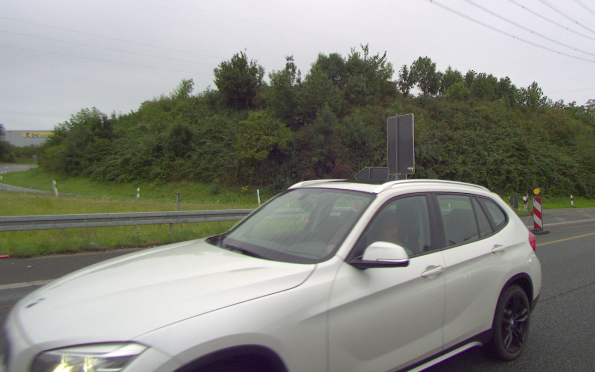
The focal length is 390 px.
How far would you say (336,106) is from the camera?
40.0 m

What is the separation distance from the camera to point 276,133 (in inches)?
1338

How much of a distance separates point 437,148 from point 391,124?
22726mm

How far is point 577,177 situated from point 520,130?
7.77 metres

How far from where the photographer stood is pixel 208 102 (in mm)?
48603

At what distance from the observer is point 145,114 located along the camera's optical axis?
50.5m

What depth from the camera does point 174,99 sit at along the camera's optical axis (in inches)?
1978

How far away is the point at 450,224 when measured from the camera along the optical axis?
3.55 meters

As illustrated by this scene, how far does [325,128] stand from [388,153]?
1934cm

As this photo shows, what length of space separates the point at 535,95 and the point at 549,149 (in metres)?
26.2

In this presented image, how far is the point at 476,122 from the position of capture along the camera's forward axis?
143 feet

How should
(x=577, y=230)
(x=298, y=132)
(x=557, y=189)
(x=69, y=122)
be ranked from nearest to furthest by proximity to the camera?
(x=577, y=230), (x=298, y=132), (x=557, y=189), (x=69, y=122)

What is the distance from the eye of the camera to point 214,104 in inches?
1932

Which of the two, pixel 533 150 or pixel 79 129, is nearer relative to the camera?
pixel 533 150

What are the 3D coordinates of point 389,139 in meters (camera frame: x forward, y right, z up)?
(14.41, 3.40, 1.65)

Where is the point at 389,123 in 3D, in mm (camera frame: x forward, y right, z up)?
(14347, 3386, 2206)

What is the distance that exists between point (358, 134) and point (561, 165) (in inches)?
911

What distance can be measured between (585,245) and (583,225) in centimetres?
629

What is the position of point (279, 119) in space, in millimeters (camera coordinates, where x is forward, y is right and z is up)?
(34045, -1508, 5496)

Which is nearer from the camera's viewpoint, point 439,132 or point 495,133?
point 439,132

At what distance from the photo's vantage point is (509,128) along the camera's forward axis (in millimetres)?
43627

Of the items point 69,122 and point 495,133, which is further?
point 69,122

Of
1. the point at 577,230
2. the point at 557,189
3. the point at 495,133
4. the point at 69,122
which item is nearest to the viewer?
the point at 577,230
